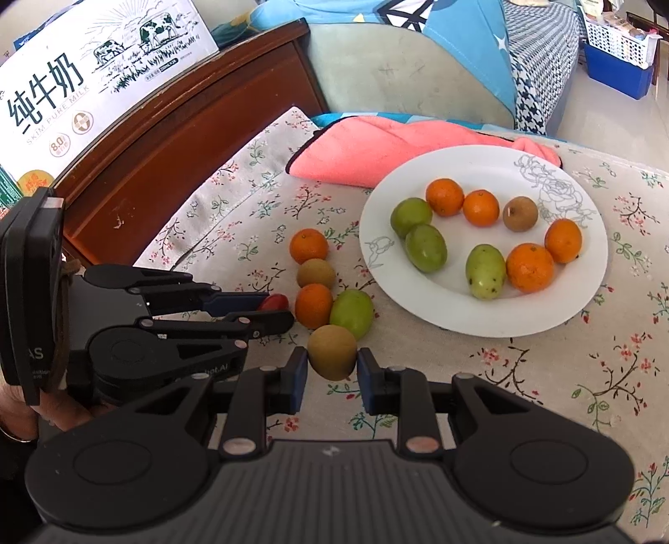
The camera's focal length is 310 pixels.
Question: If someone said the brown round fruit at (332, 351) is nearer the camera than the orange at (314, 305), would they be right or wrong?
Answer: right

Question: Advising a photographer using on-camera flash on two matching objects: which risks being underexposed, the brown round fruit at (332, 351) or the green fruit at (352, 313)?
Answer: the green fruit

